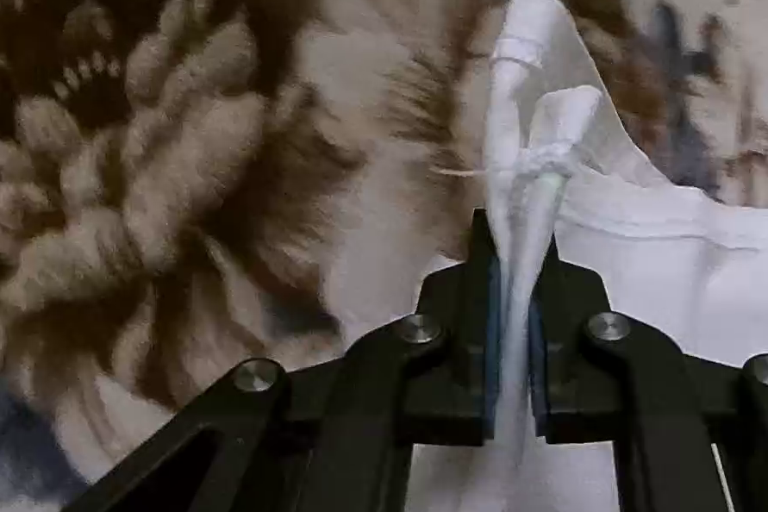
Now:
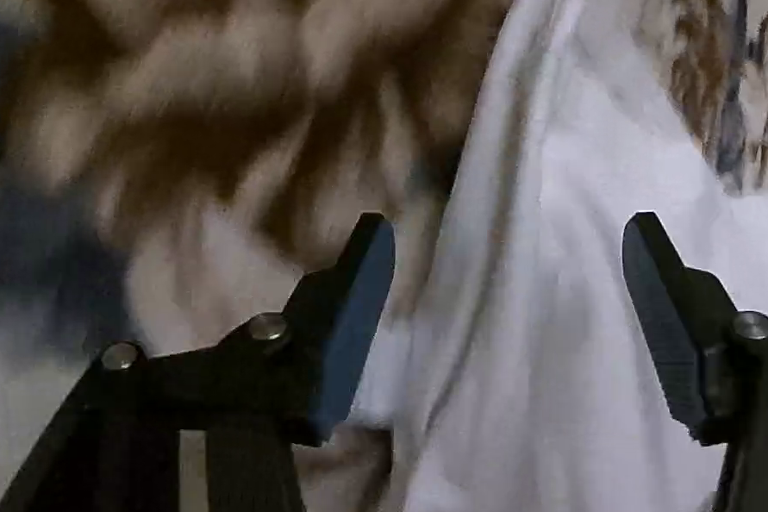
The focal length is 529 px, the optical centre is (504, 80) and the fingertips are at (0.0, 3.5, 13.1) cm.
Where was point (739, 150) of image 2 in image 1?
[707, 175]
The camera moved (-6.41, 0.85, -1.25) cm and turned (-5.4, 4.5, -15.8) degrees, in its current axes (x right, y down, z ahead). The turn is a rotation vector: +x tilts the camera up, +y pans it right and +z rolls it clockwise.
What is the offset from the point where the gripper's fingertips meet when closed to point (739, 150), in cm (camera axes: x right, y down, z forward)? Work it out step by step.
Same point in image 1: (707, 175)
Lens distortion: too large to triangulate
Depth ~ 28.2 cm
Right of the camera ~ 13.5 cm
Down from the camera ~ 4.0 cm
Offset = (right, down, depth) - fingertips = (13.5, 4.0, 28.2) - (0.0, 3.5, 13.1) = (13.5, 0.5, 15.1) cm
Is that point where the fingertips would close? no
